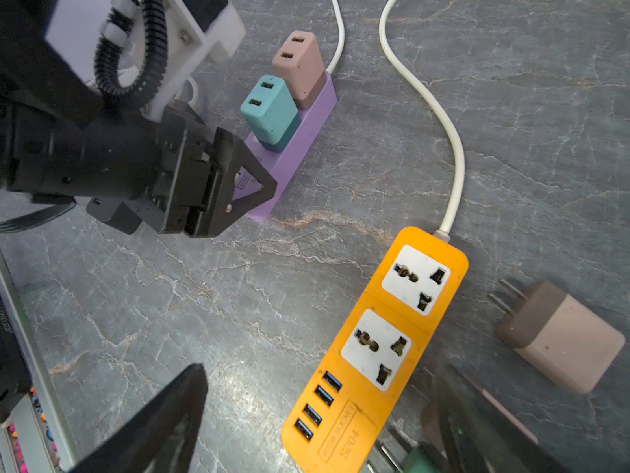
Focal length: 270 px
Estimate the camera's range to the orange power strip. Report lengths in m. Reply in plain English. It may not be in the frame, in which case answer "NOT_FOUND".
=> Estimated at 0.171 meters.
Give the depth of the beige plug located at (562, 340) relative to the camera. Report lengths in m. Reply in plain English. It may not be in the frame, in which case answer "NOT_FOUND".
=> It's about 0.149 meters away.
